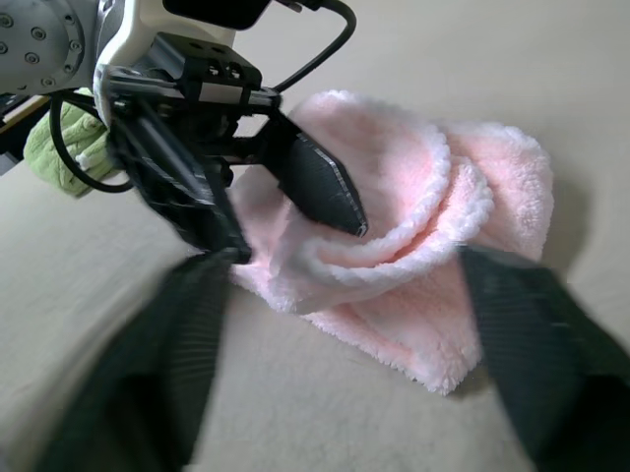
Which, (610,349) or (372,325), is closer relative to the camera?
(610,349)

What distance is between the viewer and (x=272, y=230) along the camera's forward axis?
0.18 meters

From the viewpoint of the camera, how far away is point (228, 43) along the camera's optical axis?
17.8 cm

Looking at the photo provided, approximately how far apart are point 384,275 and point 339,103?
3.70 inches

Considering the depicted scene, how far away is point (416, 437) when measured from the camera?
138 millimetres

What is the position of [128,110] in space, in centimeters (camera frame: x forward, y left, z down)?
(13.7, 6.6, -4.4)

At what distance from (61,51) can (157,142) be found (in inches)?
4.60

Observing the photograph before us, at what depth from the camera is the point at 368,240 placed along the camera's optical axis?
0.15 m

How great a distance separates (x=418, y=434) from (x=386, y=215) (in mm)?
81

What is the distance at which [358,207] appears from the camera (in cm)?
14.2

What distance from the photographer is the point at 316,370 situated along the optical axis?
169 millimetres

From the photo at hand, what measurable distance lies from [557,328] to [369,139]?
13.0cm

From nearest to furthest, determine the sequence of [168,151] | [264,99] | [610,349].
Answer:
1. [610,349]
2. [168,151]
3. [264,99]

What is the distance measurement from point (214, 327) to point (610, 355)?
0.07m

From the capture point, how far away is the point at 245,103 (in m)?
0.16

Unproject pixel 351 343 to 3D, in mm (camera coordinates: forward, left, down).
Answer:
(165, -16, 47)

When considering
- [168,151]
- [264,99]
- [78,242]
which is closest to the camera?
[168,151]

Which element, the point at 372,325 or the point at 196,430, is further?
the point at 372,325

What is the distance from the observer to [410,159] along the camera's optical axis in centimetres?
16.3

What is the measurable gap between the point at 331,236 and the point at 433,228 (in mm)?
39

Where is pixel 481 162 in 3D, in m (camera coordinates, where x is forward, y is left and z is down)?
(0.165, -0.072, -0.030)

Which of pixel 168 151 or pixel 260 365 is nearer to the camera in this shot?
pixel 168 151

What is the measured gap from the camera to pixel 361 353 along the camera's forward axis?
0.17 m
